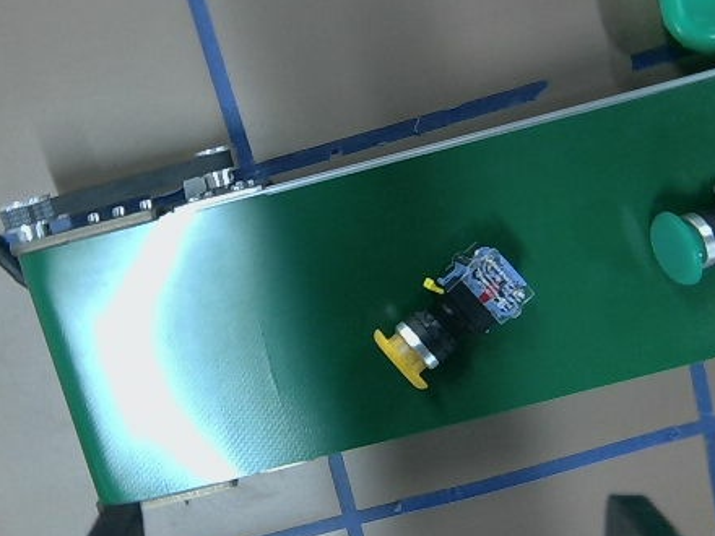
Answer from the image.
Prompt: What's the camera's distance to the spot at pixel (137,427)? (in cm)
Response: 40.3 centimetres

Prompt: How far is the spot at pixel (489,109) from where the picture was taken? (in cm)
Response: 45.8 centimetres

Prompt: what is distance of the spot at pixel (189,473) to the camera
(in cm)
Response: 41.1 centimetres

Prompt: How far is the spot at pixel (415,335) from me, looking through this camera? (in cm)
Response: 39.0 centimetres

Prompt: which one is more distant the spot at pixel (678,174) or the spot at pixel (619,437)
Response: the spot at pixel (619,437)

